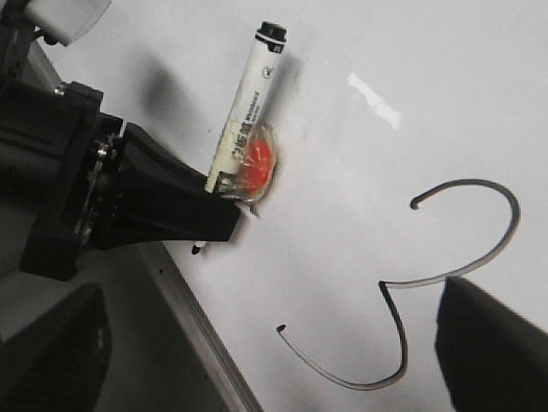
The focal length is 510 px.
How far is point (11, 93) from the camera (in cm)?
23.6
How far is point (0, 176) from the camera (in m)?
0.231
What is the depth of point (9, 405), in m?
0.074
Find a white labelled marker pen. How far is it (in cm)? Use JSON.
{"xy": [269, 38], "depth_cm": 25.1}
